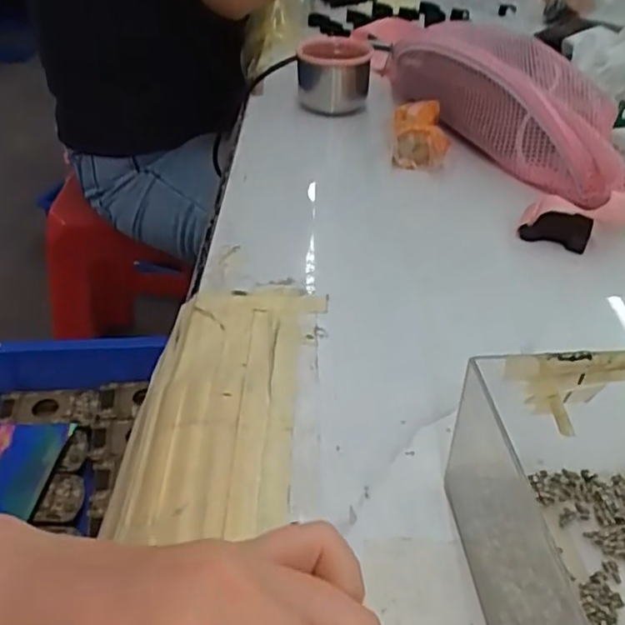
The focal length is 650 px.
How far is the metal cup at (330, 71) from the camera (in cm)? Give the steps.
Opposite edges: (334, 37), (334, 115)
Actual size ≈ 7.0 cm
Apparent size = 115 - 37 = 78 px
Distance = focal length * actual size / apparent size = 650 * 7.0 / 78 = 58.3 cm
